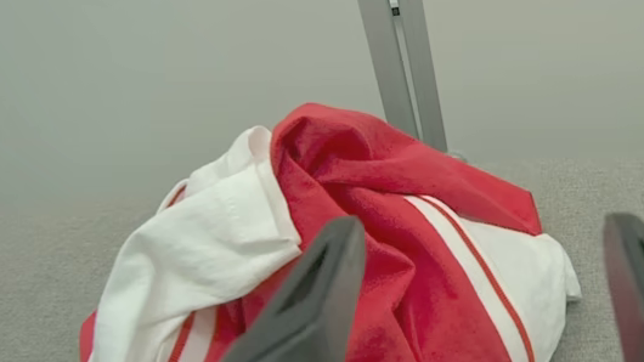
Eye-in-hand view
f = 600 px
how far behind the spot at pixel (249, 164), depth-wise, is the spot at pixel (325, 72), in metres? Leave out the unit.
0.548
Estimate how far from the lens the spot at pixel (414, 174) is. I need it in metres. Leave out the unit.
0.270
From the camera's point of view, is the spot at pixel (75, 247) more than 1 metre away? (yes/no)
No
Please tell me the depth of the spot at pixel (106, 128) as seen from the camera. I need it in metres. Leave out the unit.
0.957
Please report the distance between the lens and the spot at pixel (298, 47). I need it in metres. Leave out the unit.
0.804
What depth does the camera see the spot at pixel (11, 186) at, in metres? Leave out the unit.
1.068
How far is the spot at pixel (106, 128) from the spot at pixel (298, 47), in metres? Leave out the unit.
0.328
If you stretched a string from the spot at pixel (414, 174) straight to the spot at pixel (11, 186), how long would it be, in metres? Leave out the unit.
0.950
